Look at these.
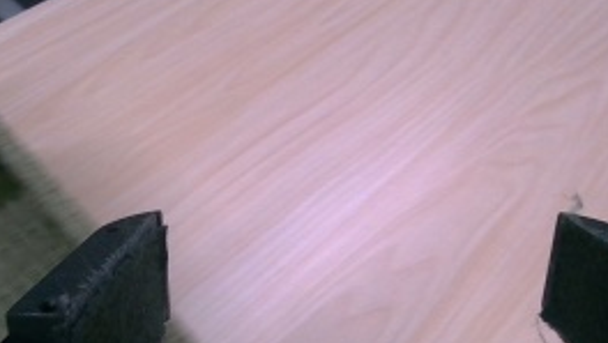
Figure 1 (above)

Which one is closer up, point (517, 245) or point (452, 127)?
point (517, 245)

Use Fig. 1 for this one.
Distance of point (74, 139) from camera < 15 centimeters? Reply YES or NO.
NO

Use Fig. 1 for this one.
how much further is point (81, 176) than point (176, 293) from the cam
4.6 centimeters

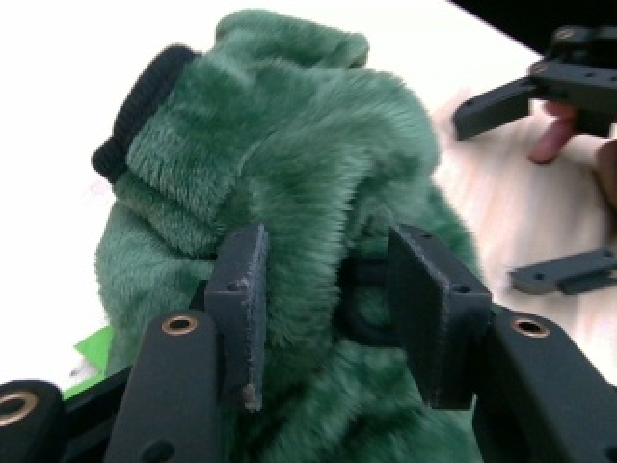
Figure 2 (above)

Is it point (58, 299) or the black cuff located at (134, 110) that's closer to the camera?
the black cuff located at (134, 110)

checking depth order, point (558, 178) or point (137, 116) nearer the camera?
point (137, 116)

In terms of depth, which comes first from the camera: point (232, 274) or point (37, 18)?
point (232, 274)

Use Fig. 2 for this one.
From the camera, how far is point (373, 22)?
27.6 centimeters

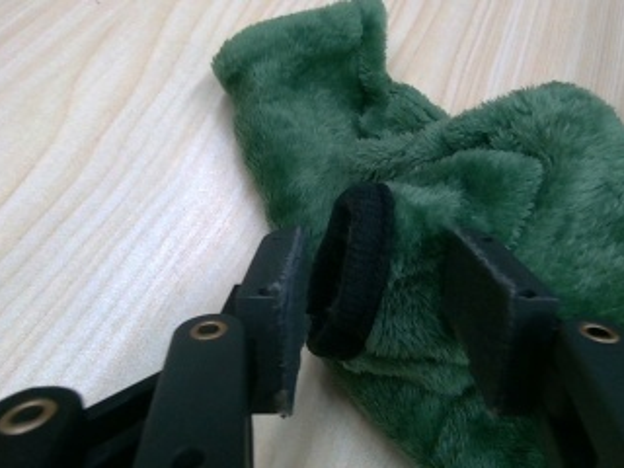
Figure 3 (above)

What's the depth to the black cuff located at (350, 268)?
9.5 centimeters

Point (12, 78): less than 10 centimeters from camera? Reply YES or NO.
NO

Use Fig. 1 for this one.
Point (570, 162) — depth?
31.7 centimeters

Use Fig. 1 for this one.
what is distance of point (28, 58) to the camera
37.5 centimeters

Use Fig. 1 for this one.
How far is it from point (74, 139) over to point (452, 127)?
24.8 centimeters

